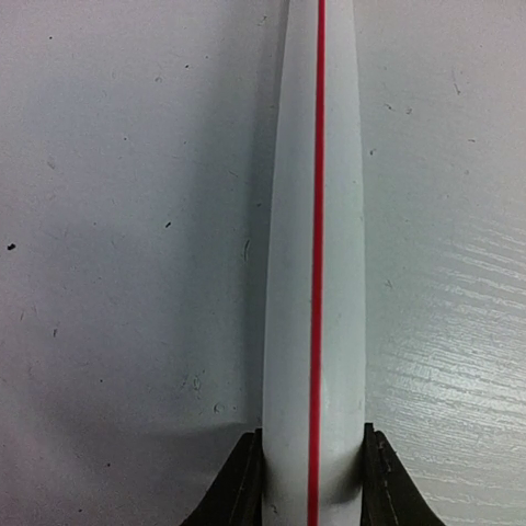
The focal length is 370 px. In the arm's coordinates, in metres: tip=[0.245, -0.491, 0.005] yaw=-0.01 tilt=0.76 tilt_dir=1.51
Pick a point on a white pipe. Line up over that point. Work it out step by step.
White pipe: at (315, 274)
Spot straight below the gripper: (316, 442)
Gap right in the picture ≈ 0.000 m
Gap up in the picture ≈ 0.048 m
Picture right, in the arm's axes = (cos(yaw), sin(yaw)) = (cos(-0.01), sin(-0.01)) = (1.000, -0.010)
Picture up, in the arm's axes = (-sin(yaw), cos(yaw)) = (0.010, 1.000)
Move = gap right * picture right + gap up * picture up = 0.000 * (1.000, -0.010) + 0.048 * (0.010, 1.000) = (0.000, 0.048) m
Target = tip + move = (0.245, -0.491) + (0.000, 0.048) = (0.245, -0.443) m
Length of the move = sqrt(0.000^2 + 0.048^2) = 0.048 m
Lined up before moving (within 0.02 m)? 0.048 >= 0.02, so no
